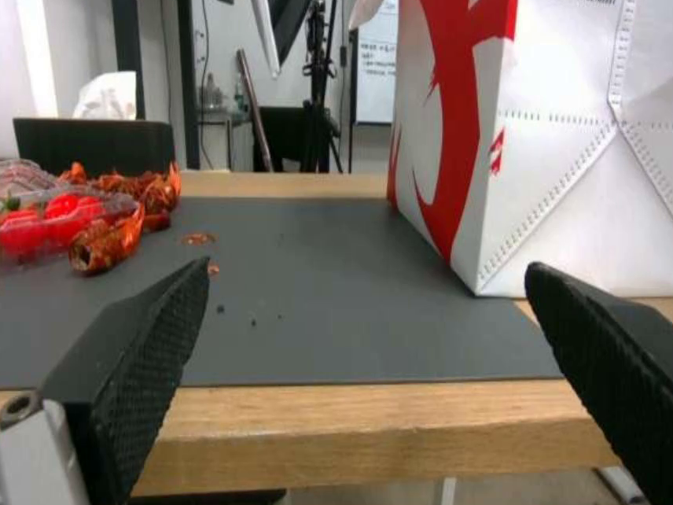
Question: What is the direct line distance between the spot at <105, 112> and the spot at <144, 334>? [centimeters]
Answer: ~75.3 centimeters

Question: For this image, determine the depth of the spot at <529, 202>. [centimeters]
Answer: ~26.3 centimeters

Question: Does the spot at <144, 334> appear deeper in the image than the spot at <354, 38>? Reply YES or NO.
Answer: NO

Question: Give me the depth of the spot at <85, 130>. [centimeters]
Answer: ~65.1 centimeters

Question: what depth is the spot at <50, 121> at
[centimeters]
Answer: ~63.7 centimeters

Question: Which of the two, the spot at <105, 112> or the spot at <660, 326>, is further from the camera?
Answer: The spot at <105, 112>

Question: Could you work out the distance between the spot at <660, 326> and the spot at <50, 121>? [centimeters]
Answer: ~80.5 centimeters

